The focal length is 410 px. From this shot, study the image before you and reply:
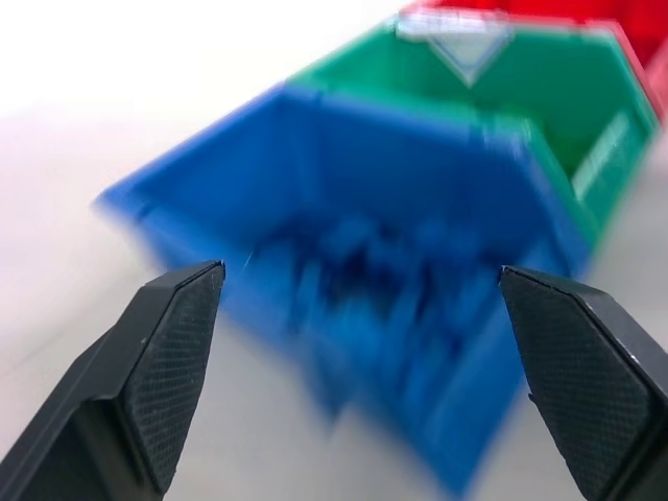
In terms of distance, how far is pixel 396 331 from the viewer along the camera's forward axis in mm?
177

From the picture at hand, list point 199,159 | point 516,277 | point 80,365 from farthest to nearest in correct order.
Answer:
1. point 199,159
2. point 516,277
3. point 80,365

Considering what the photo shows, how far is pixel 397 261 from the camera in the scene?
8.19 inches

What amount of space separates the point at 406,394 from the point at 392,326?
6.9cm

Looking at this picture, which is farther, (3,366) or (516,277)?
(3,366)

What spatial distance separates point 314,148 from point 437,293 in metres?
0.11

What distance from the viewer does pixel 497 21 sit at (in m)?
0.26

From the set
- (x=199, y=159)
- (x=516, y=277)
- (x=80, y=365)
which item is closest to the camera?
(x=80, y=365)

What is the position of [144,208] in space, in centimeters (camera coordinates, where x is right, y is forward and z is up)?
(-8.5, 18.4, 2.0)

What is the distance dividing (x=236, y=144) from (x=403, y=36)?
0.494 feet

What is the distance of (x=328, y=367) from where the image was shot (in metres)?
0.13

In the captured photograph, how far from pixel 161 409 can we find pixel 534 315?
73 millimetres

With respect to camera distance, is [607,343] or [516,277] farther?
[516,277]

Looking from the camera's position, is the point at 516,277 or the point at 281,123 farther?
the point at 281,123

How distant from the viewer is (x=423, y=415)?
111 mm

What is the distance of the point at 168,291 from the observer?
0.07 meters

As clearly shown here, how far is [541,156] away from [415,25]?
0.525 ft

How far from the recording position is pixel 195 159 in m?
0.20

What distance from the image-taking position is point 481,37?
0.875ft

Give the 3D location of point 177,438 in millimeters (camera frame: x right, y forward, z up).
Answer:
(-27, 72, -33)

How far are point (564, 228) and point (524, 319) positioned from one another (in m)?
0.10

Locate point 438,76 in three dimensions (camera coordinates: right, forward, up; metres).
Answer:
(0.075, 0.294, 0.126)

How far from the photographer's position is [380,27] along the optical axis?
27.8cm
